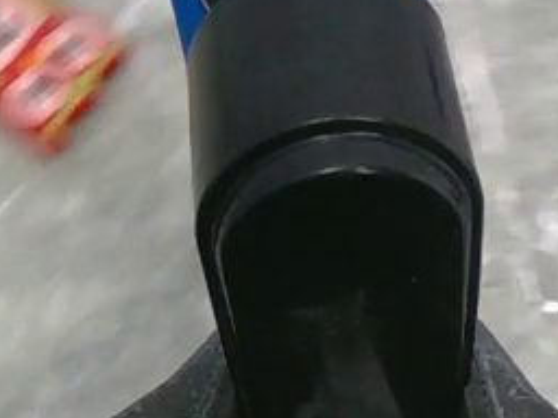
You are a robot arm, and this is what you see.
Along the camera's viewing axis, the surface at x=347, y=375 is 11 centimeters out.
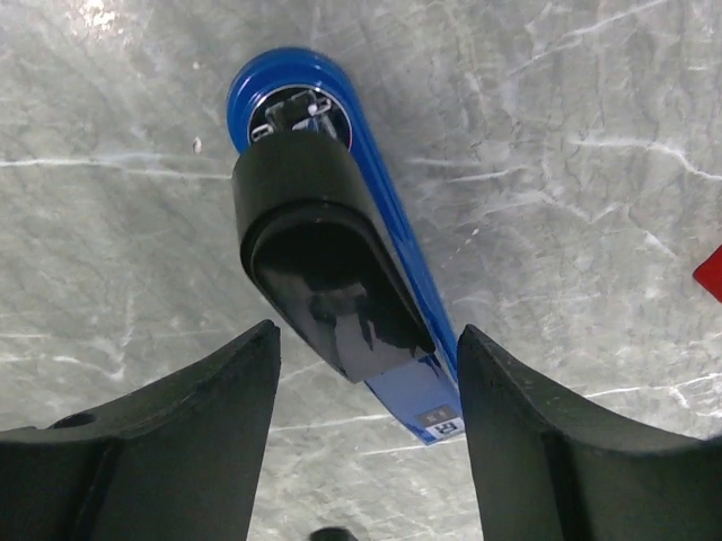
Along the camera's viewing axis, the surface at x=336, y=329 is 11 centimeters out.
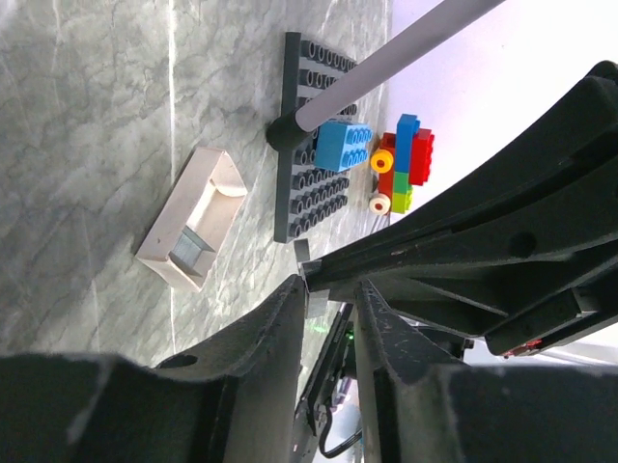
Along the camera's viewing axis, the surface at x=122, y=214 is 15 centimeters out.
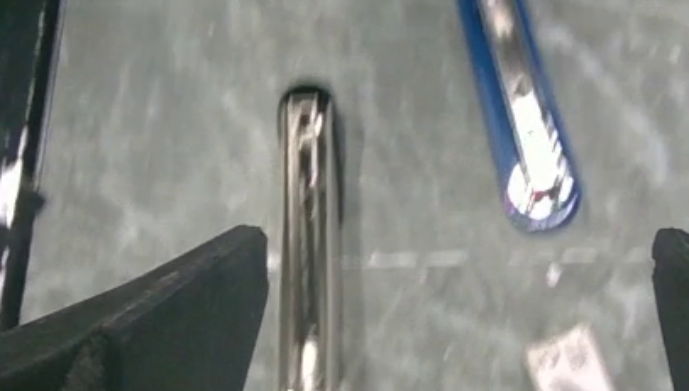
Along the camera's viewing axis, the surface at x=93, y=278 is 38 centimeters out.
